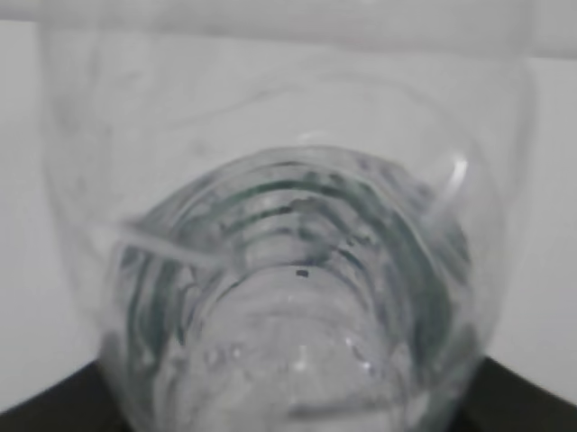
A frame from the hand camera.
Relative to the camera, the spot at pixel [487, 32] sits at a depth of 42.2 centimetres.
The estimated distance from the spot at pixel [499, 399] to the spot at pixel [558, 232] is 22.9 centimetres.
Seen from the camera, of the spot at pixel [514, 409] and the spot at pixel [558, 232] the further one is the spot at pixel [558, 232].
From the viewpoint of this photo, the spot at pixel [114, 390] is 7.0 centimetres away.
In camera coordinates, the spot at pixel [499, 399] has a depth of 6.5 centimetres.
